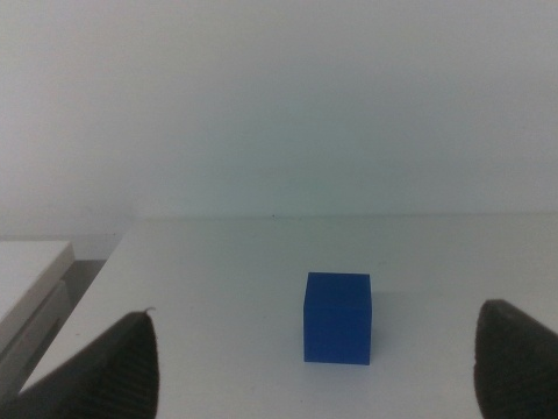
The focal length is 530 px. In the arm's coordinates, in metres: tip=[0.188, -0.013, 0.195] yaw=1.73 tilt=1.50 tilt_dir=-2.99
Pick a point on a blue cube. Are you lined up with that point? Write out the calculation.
Blue cube: pixel (340, 317)
Where the gripper would land, going straight down: below the image
Gap right in the image ~ 0.032 m
Gap up in the image ~ 0.220 m
Image right, in the arm's axes = (cos(yaw), sin(yaw)) = (cos(1.73), sin(1.73)) = (-0.159, 0.987)
Image up, in the arm's axes = (-sin(yaw), cos(yaw)) = (-0.987, -0.159)
Move = gap right * image right + gap up * image up = 0.032 * (-0.159, 0.987) + 0.220 * (-0.987, -0.159) = (-0.222, -0.003) m
New position = tip + move = (0.188, -0.013) + (-0.222, -0.003) = (-0.034, -0.016) m
Distance to move = sqrt((-0.222)**2 + (-0.003)**2) = 0.222 m
Lined up (within 0.02 m)? 0.222 >= 0.02, so no
